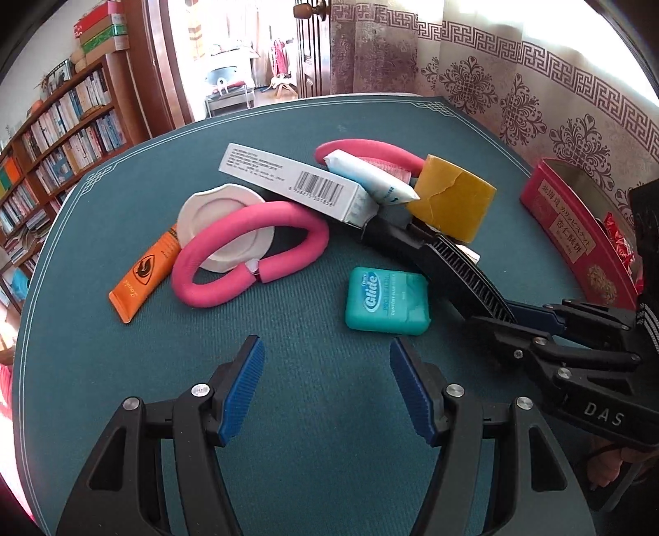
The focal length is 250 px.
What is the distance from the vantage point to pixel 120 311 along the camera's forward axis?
148mm

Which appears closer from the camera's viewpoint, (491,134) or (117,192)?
(117,192)

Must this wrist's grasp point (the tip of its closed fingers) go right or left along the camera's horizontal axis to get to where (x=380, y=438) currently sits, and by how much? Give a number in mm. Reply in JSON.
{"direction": "right", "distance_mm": 30}

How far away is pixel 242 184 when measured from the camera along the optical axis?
0.23 meters

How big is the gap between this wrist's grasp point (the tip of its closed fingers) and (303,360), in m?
0.02

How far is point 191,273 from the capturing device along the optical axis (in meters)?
0.14

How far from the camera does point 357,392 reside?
130 mm

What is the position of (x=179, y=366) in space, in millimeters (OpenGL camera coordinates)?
(-94, -58, -136)

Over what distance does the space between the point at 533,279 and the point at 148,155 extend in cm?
51.8

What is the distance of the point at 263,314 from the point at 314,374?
50 mm

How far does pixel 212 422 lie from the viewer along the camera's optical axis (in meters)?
0.06

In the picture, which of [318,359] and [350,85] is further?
[350,85]

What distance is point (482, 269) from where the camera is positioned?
17.4cm

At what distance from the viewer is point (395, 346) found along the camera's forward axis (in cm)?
11.2

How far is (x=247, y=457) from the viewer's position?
0.11 metres

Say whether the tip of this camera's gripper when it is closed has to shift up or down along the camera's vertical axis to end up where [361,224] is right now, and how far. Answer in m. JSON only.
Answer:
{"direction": "up", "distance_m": 0.067}

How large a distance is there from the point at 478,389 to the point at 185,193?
30.8cm

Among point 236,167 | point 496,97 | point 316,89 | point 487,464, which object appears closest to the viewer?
point 487,464

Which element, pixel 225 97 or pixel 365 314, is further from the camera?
pixel 225 97

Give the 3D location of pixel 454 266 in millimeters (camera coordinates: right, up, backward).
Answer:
(75, 6, -134)

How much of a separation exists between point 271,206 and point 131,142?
48.80 inches

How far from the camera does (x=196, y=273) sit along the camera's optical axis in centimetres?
17.1

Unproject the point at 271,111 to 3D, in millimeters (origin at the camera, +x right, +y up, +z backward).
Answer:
(-88, 266, -343)

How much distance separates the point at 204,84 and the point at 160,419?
3.19 metres

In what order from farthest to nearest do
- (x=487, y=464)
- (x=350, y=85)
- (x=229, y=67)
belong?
(x=229, y=67) → (x=350, y=85) → (x=487, y=464)

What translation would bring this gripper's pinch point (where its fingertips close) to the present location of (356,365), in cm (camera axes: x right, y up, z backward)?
(1.8, -1.6, -0.8)

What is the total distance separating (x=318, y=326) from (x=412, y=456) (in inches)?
3.79
